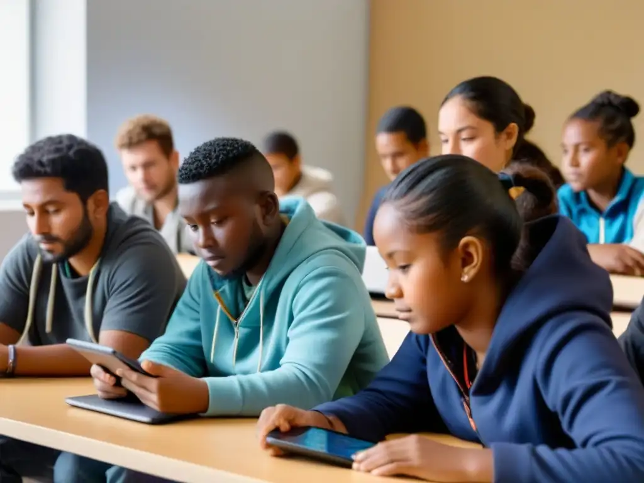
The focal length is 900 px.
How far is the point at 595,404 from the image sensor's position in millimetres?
1088

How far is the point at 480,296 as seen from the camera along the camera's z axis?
1272mm

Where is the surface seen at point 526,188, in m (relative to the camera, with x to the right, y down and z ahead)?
(0.35, -0.09, 1.52)

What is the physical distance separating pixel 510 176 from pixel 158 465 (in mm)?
705

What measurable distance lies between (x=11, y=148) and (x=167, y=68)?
0.86 metres

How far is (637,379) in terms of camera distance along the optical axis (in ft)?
3.67

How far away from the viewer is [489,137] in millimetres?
2500

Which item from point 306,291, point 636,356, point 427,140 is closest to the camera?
point 636,356

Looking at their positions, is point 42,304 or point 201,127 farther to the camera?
point 201,127

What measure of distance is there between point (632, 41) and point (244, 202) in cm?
402

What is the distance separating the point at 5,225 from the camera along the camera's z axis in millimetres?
3783

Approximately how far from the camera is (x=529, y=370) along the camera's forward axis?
1210mm

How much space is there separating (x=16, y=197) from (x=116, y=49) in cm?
82

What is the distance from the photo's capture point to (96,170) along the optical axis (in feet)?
6.91

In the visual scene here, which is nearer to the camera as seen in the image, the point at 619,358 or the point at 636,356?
the point at 619,358

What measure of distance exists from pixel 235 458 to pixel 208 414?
0.26 metres

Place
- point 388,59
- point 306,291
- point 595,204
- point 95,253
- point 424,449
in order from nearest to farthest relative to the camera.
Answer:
1. point 424,449
2. point 306,291
3. point 95,253
4. point 595,204
5. point 388,59

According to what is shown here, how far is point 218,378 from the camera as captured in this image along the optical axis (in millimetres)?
1513

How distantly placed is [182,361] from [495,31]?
168 inches

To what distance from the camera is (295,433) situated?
1.27 meters

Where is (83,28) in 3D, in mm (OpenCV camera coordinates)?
(-1074, -958, 4039)

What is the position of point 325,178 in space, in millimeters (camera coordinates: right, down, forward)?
(17, -317, 4508)

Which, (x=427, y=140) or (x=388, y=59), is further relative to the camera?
(x=388, y=59)
